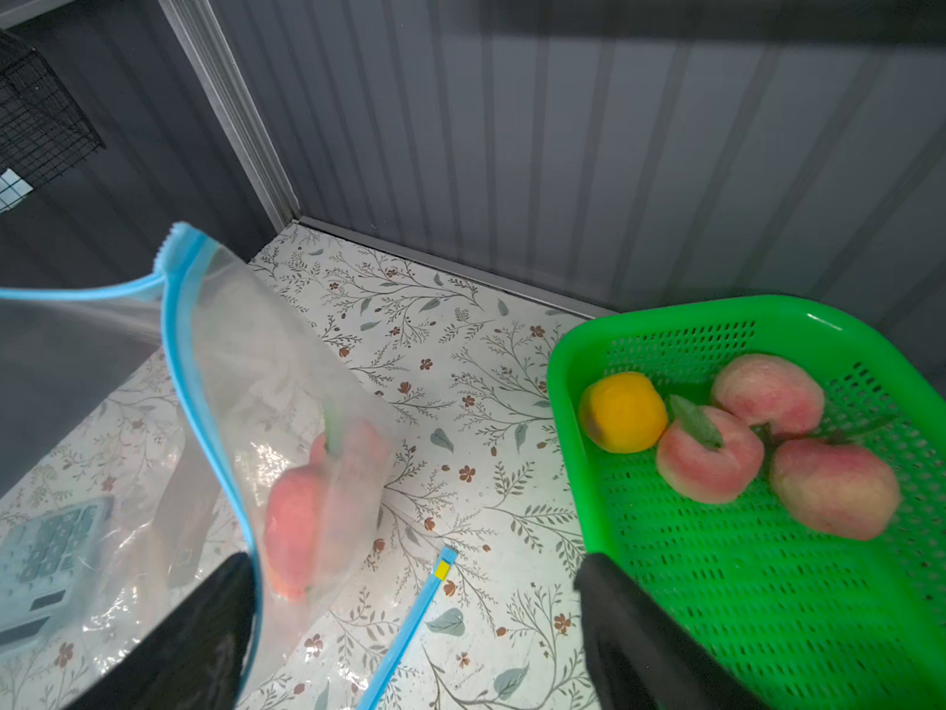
[INFO] estimated depth of the green basket seen at x=670, y=319: 0.360 m.
[INFO] the green basket seen at x=670, y=319 left or right of hand: Right.
